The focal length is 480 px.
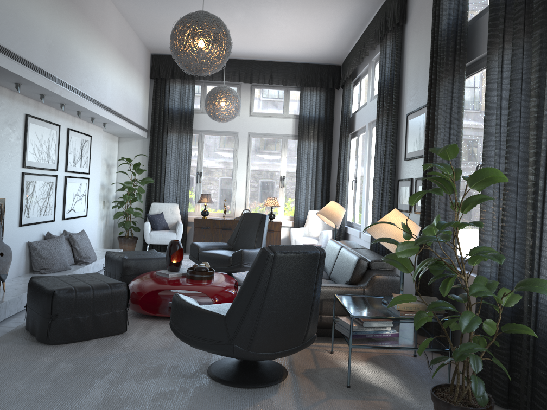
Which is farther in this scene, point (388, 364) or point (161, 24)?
point (161, 24)

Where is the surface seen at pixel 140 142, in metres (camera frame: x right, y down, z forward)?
(-2.25, -1.05, 8.10)

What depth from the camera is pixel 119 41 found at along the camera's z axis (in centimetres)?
617

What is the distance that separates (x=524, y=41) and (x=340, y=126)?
5.40 meters

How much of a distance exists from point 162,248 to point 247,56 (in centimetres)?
348

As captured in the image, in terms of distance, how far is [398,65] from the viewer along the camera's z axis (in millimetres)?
4967

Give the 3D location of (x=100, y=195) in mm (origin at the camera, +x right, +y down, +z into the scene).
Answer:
(-2640, -146, 7335)

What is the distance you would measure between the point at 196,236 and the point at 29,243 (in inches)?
123

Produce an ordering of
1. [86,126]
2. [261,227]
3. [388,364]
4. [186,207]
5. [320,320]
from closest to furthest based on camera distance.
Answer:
1. [388,364]
2. [320,320]
3. [261,227]
4. [86,126]
5. [186,207]

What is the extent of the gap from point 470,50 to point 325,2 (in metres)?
2.56

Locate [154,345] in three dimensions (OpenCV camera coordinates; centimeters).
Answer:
(-81, 95, 331)

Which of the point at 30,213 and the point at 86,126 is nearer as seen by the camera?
the point at 30,213

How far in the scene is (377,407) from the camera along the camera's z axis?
254 centimetres

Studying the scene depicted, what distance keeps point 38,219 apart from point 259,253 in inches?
138

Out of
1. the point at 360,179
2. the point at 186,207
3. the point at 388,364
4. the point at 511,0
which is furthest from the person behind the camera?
the point at 186,207

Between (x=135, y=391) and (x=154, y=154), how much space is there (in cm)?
583

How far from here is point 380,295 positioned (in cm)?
347

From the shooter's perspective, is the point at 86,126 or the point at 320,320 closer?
the point at 320,320

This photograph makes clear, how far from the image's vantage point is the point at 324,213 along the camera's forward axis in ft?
18.3

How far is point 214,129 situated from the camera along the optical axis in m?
8.14

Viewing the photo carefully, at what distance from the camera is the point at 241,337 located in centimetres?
249

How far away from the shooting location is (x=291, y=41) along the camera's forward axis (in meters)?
6.95

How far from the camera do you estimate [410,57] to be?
4.75 metres
